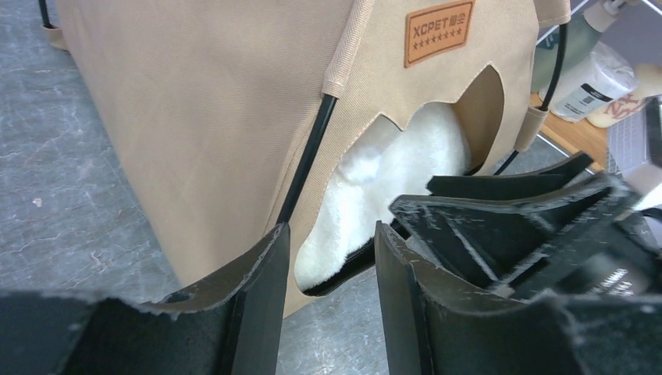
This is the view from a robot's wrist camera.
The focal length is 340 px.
**Question:** Work out how far pixel (288, 341) is from the camera's viewpoint.
Options: 23.5 cm | 55.0 cm | 36.0 cm
**Answer:** 36.0 cm

**Question:** Estimate how far from the lens pixel (256, 328) is.
Options: 17.3 cm | 8.5 cm
**Answer:** 8.5 cm

**Question:** Is it pixel (42, 257) or pixel (240, 98) that's closer to the camera?
Options: pixel (42, 257) | pixel (240, 98)
**Answer:** pixel (240, 98)

**Question:** Pick the nearer of pixel (171, 187) and pixel (346, 38).
Options: pixel (171, 187) | pixel (346, 38)
**Answer:** pixel (346, 38)

**Question:** Measure pixel (288, 341) to pixel (171, 187), straight line.
Options: 20.4 cm | 9.6 cm | 4.5 cm
**Answer:** 20.4 cm

**Question:** Estimate the camera's range to pixel (318, 65).
Options: 24.5 cm | 62.3 cm | 39.1 cm | 15.4 cm
**Answer:** 15.4 cm

